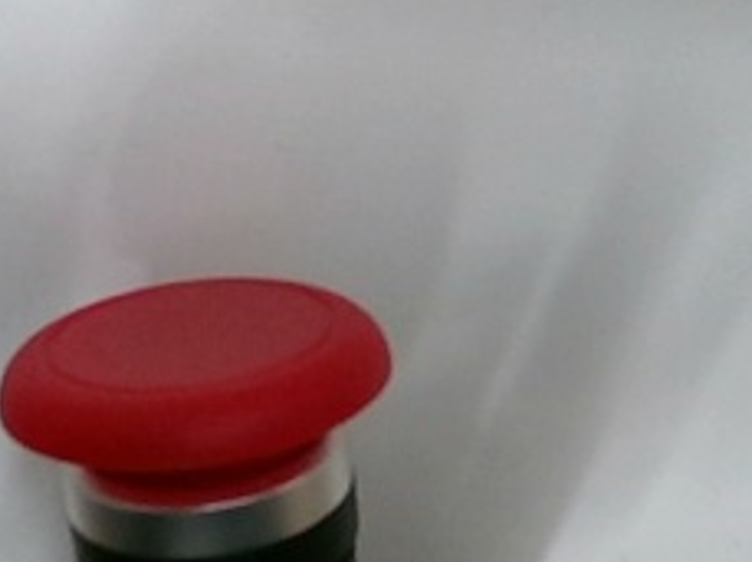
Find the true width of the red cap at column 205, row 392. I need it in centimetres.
around 3.8 centimetres
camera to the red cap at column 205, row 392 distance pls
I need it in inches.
around 4.8 inches
